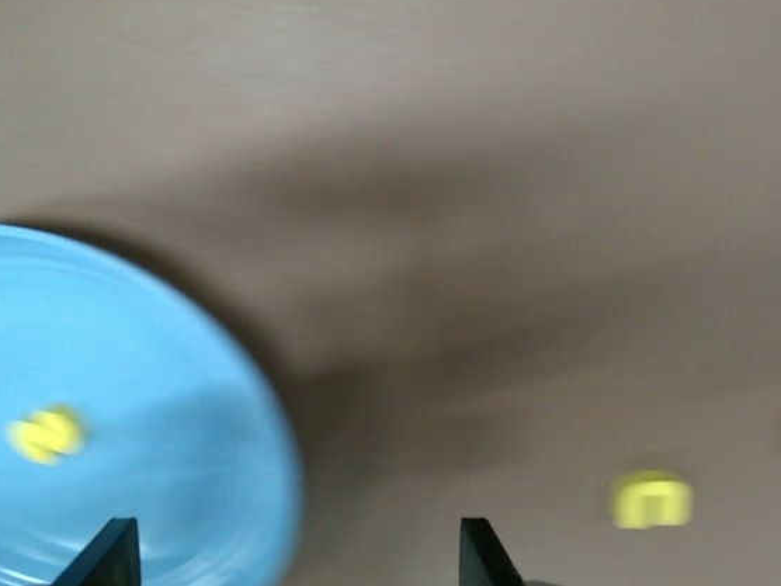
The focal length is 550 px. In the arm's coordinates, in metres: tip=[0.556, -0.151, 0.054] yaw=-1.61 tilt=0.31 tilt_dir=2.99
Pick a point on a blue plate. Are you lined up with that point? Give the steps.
Blue plate: pixel (14, 328)
Spot straight below the gripper: (314, 421)
Offset right in the picture: about -0.110 m
Offset up in the picture: about 0.045 m
Picture right, in the arm's axes = (cos(yaw), sin(yaw)) = (cos(-1.61), sin(-1.61)) = (-0.039, -0.999)
Picture up, in the arm's axes = (-sin(yaw), cos(yaw)) = (0.999, -0.039)
Move = offset right * picture right + offset up * picture up = -0.110 * (-0.039, -0.999) + 0.045 * (0.999, -0.039) = (0.049, 0.108) m
Target = tip + move = (0.556, -0.151) + (0.049, 0.108) = (0.605, -0.043) m
Distance to move = sqrt(0.049^2 + 0.108^2) = 0.119 m
Lined up (within 0.02 m)? 0.119 >= 0.02, so no
